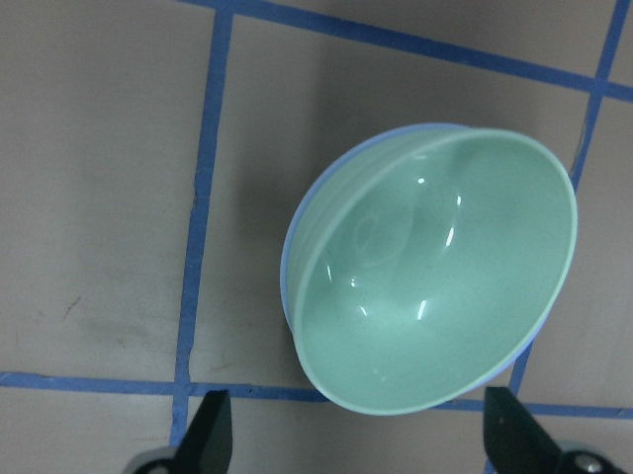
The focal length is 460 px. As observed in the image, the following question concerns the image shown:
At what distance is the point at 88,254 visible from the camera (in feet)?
0.95

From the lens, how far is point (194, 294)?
307 millimetres

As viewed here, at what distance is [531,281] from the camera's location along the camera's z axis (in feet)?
0.86

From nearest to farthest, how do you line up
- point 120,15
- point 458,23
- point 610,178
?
point 120,15 → point 458,23 → point 610,178

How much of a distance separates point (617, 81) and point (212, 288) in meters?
0.31

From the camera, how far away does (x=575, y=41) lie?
0.986 feet

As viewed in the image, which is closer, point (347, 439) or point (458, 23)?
point (458, 23)

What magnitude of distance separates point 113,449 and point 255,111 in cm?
25.7

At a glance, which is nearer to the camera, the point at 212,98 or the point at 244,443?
the point at 212,98

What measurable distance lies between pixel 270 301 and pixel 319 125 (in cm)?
12.2

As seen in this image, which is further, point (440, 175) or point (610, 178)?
point (610, 178)

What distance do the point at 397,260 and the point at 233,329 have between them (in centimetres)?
12.1

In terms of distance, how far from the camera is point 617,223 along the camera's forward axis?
345 millimetres

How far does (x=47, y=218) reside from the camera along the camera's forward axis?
280mm

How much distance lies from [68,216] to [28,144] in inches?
1.83

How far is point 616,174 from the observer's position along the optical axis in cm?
33.3

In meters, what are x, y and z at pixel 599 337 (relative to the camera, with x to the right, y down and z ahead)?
(0.222, 0.082, 0.372)

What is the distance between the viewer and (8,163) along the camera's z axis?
0.879 feet

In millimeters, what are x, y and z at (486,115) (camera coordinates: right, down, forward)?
(106, -80, 304)

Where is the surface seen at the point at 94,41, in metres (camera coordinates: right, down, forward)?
(-0.128, -0.109, 0.258)

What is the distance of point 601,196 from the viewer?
33.6 centimetres

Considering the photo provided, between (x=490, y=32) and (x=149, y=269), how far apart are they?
263 mm

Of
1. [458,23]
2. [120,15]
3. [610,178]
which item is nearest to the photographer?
[120,15]
